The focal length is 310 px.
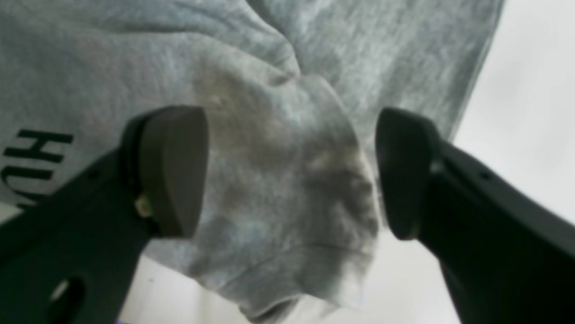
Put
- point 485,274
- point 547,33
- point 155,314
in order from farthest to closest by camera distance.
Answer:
point 155,314 > point 547,33 > point 485,274

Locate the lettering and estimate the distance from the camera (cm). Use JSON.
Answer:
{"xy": [36, 162], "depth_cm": 17.8}

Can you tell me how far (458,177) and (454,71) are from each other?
12.1 centimetres

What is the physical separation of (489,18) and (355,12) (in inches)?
2.79

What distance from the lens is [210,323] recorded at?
215 millimetres

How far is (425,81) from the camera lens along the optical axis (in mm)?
170

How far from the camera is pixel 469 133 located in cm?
17.3

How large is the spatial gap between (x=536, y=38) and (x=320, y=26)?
0.116 metres

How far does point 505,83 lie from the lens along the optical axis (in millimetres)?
167

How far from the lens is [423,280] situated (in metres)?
0.191

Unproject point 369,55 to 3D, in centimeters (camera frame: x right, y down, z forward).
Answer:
(4.6, -5.9, 17.0)

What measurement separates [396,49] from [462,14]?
38 mm

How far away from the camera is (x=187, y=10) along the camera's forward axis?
15.4 cm

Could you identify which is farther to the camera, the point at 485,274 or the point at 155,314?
the point at 155,314

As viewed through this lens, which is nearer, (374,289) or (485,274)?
(485,274)

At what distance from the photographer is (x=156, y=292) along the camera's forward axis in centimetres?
21.7

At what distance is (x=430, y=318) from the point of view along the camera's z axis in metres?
0.194

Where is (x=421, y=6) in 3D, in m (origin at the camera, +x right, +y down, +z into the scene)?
(0.073, -0.085, 0.164)
